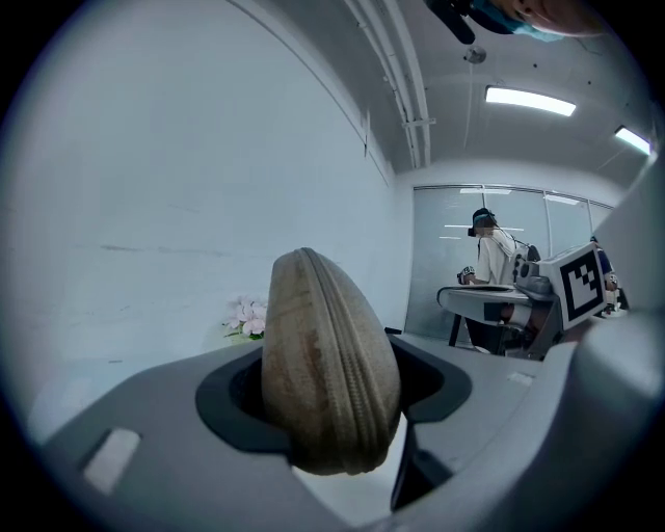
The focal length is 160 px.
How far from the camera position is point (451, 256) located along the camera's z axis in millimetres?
1844

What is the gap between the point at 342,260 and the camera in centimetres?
95.1

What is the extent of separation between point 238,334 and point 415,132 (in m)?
2.296

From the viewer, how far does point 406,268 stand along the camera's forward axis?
82.93 inches

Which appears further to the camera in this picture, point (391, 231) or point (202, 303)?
point (391, 231)

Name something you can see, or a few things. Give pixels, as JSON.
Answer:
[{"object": "case", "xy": [327, 364]}]

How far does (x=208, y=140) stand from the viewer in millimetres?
288

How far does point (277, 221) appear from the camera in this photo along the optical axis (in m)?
0.535

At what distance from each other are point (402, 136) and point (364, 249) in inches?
93.65

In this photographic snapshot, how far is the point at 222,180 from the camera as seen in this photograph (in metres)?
0.351

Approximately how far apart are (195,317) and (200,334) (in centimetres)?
4.9

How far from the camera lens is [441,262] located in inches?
75.36

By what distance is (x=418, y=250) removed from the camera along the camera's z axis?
2.074 metres

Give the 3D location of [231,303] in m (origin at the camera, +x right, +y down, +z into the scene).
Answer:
(-0.302, 0.118, 0.408)

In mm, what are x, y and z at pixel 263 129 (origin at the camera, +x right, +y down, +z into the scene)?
(-244, -469, 419)

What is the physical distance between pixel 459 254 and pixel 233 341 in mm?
2471

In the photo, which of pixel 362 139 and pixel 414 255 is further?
pixel 414 255

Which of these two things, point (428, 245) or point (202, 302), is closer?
point (202, 302)
